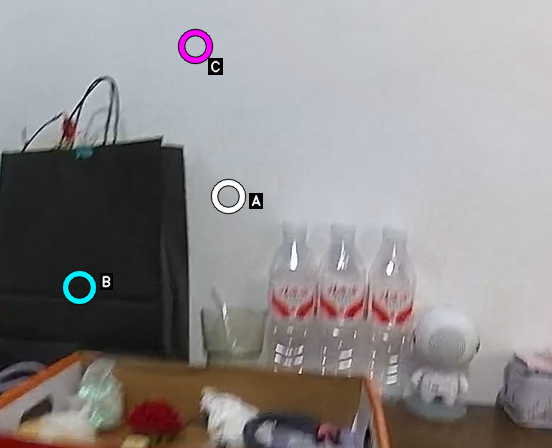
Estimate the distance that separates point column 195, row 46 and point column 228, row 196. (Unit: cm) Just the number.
22.1
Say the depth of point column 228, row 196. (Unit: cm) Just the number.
70.8
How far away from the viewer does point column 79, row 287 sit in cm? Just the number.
62.0
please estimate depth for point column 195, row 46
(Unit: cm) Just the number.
71.2
